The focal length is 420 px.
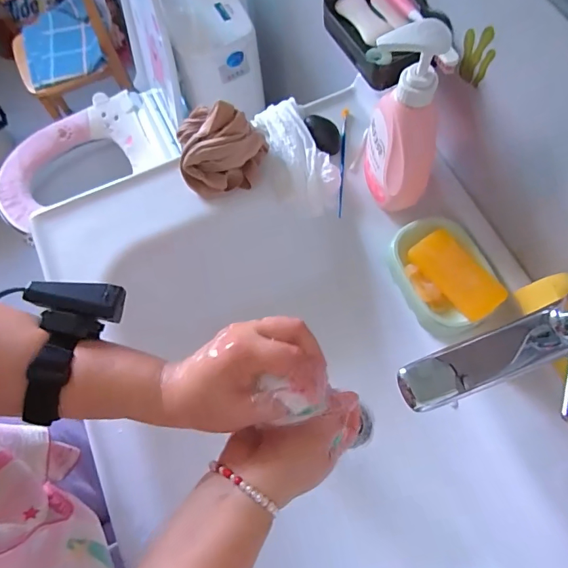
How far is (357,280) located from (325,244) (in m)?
0.061

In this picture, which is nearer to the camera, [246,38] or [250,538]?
[250,538]

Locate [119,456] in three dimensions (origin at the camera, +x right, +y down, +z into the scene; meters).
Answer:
(-0.173, 0.182, 0.444)

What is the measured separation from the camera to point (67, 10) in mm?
1502

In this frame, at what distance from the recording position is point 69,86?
4.536 ft

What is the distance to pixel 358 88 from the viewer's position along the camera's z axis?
0.594m

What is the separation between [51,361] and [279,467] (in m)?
0.186

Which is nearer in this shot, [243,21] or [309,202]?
[309,202]

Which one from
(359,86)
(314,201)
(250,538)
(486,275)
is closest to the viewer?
(250,538)

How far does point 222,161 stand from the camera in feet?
1.662

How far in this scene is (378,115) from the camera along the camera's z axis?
18.16 inches

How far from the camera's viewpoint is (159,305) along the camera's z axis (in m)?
0.548

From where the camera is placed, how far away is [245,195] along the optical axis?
539 mm

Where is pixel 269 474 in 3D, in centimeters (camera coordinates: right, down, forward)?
(-1.1, 14.0, 30.9)

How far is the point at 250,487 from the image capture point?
1.003 feet

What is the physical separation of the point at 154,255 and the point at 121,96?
33.95 inches

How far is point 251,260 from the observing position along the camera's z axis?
546 millimetres

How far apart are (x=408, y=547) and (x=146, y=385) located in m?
0.414

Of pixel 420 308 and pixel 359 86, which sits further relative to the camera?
pixel 359 86

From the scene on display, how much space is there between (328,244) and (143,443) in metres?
0.317

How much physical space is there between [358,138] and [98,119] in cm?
92.5

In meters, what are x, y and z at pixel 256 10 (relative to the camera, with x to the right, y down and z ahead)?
(-0.080, -0.803, 1.235)

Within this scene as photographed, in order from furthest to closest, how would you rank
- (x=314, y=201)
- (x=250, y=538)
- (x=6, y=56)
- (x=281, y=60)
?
(x=6, y=56) → (x=281, y=60) → (x=314, y=201) → (x=250, y=538)
